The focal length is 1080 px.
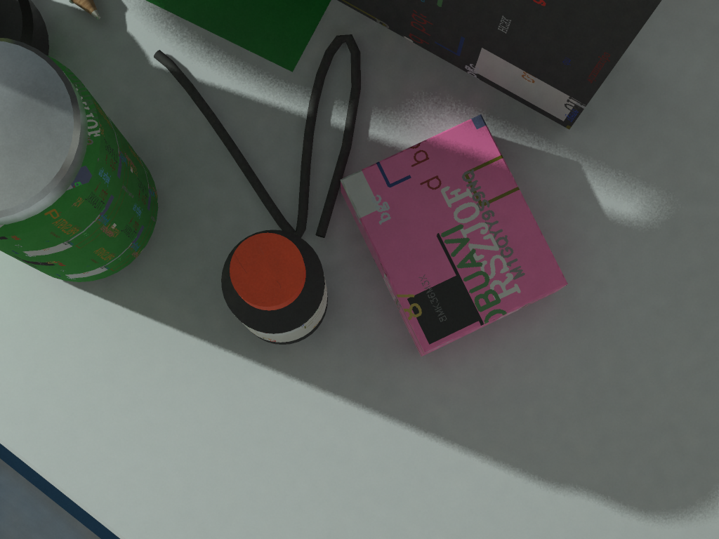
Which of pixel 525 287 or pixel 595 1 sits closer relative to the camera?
pixel 595 1

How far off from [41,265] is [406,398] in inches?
7.14

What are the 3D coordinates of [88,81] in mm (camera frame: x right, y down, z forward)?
(-137, -96, 546)

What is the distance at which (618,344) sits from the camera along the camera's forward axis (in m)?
0.53

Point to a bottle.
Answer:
(275,286)

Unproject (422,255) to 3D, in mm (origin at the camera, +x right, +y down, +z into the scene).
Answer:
(29, -7, 505)

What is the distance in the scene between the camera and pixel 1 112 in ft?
1.28

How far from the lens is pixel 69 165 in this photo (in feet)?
1.28

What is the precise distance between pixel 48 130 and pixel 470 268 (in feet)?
0.68

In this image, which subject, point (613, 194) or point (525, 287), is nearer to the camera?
point (525, 287)

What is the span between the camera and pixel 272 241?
0.43 m

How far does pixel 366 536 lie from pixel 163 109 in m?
0.23

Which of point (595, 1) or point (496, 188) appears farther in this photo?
point (496, 188)

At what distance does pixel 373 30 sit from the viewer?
1.808 ft

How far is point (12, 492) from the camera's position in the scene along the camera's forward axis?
1274 mm

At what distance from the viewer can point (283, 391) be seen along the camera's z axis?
1.718 ft

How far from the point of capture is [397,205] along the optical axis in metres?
0.51

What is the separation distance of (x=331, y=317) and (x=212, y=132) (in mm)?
111
